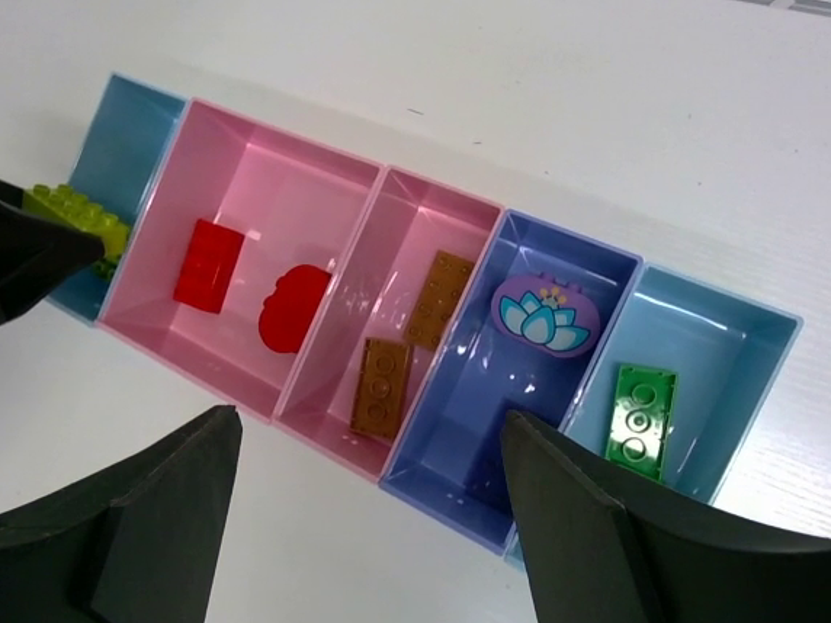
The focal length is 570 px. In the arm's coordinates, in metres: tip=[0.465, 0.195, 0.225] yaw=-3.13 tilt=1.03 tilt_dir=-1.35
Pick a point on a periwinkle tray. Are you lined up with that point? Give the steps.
Periwinkle tray: at (483, 423)
Spot straight below the gripper: (485, 420)
Error right in the image ≈ -0.001 m
Error up in the image ≈ -0.001 m
Image right, in the arm's axes = (cos(yaw), sin(yaw)) = (cos(-3.13), sin(-3.13)) = (-1.000, -0.012)
Image up, in the arm's axes = (-sin(yaw), cos(yaw)) = (0.012, -1.000)
Move = error right × image right + error up × image up = -0.001 × (-1.000, -0.012) + (-0.001) × (0.012, -1.000) = (0.001, 0.001) m
Target = tip + move = (0.465, 0.195) + (0.001, 0.001) = (0.466, 0.196) m
Length of the move = √(0.001² + 0.001²) = 0.001 m
Lined up (within 0.02 m)? 0.001 < 0.02, so yes
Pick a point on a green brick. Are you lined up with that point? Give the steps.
Green brick: at (642, 410)
Spot straight below the gripper: (485, 420)
Error right in the image ≈ 0.093 m
Error up in the image ≈ 0.006 m
Image right, in the arm's axes = (cos(yaw), sin(yaw)) = (cos(-3.13), sin(-3.13)) = (-1.000, -0.012)
Image up, in the arm's axes = (-sin(yaw), cos(yaw)) = (0.012, -1.000)
Move = error right × image right + error up × image up = 0.093 × (-1.000, -0.012) + 0.006 × (0.012, -1.000) = (-0.093, -0.007) m
Target = tip + move = (0.465, 0.195) + (-0.093, -0.007) = (0.372, 0.188) m
Length of the move = √((-0.093)² + (-0.007)²) = 0.093 m
Lined up (within 0.02 m)? 0.093 ≥ 0.02, so no
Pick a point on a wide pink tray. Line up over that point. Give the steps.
Wide pink tray: at (265, 174)
Spot straight below the gripper: (485, 420)
Error right in the image ≈ -0.157 m
Error up in the image ≈ 0.185 m
Image right, in the arm's axes = (cos(yaw), sin(yaw)) = (cos(-3.13), sin(-3.13)) = (-1.000, -0.012)
Image up, in the arm's axes = (-sin(yaw), cos(yaw)) = (0.012, -1.000)
Move = error right × image right + error up × image up = -0.157 × (-1.000, -0.012) + 0.185 × (0.012, -1.000) = (0.159, -0.183) m
Target = tip + move = (0.465, 0.195) + (0.159, -0.183) = (0.624, 0.012) m
Length of the move = √(0.159² + (-0.183)²) = 0.242 m
Lined up before moving (within 0.02 m)? 0.242 ≥ 0.02, so no
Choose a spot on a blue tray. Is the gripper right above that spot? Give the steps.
Blue tray: at (722, 349)
Spot straight below the gripper: (485, 420)
Error right in the image ≈ 0.138 m
Error up in the image ≈ 0.040 m
Image right, in the arm's axes = (cos(yaw), sin(yaw)) = (cos(-3.13), sin(-3.13)) = (-1.000, -0.012)
Image up, in the arm's axes = (-sin(yaw), cos(yaw)) = (0.012, -1.000)
Move = error right × image right + error up × image up = 0.138 × (-1.000, -0.012) + 0.040 × (0.012, -1.000) = (-0.138, -0.042) m
Target = tip + move = (0.465, 0.195) + (-0.138, -0.042) = (0.327, 0.153) m
Length of the move = √((-0.138)² + (-0.042)²) = 0.144 m
Lined up (within 0.02 m)? 0.144 ≥ 0.02, so no
